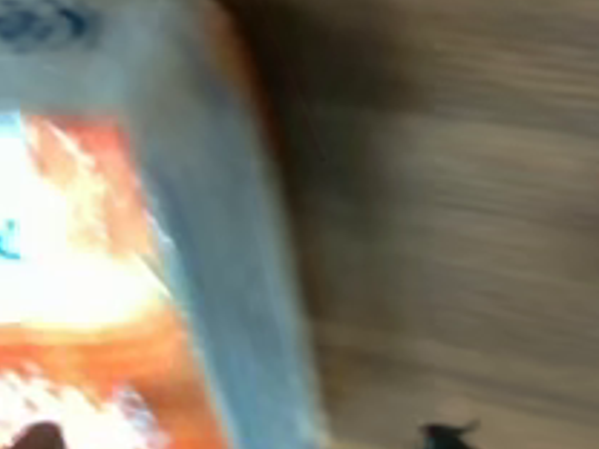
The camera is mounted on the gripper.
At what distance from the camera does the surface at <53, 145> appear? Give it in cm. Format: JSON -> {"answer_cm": 7.8}
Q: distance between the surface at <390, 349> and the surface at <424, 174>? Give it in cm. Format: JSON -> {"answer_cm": 3.1}
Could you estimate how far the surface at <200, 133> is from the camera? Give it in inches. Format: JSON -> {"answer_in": 3.5}
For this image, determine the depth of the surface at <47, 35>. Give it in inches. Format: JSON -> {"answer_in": 3.4}
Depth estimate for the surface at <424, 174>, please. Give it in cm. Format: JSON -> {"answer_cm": 10.1}
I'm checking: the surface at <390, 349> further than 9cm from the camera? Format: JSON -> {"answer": true}
